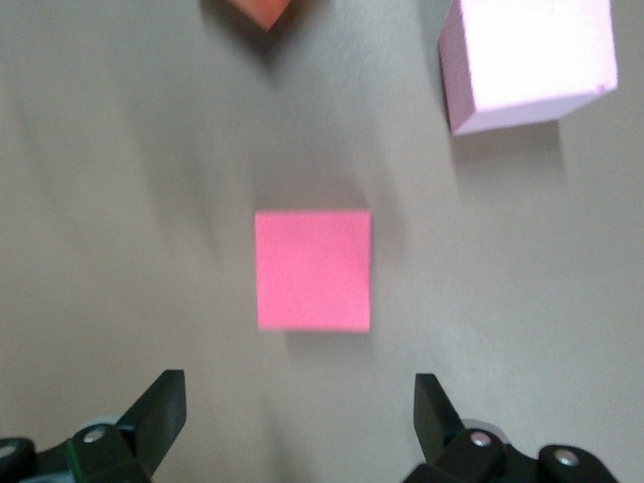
Okay, point (168,349) versus the red block at (313,271): which one's closer to the camera? Answer: the red block at (313,271)
How far is point (417,191) from me, looking through this camera? Answer: 24.7 cm
Is point (158,174) or is point (347,311) the farther one from the camera? Answer: point (158,174)
How far off is point (119,227) from whoever took this picture? Answer: 27.3 cm
How far from the camera would you say point (597,346) is? Answer: 24.3 cm
Depth of point (549,414) from the viewer? Answer: 25.0 cm
how far is point (597,346) from the red block at (313,271) in real life Answer: 18.9 cm
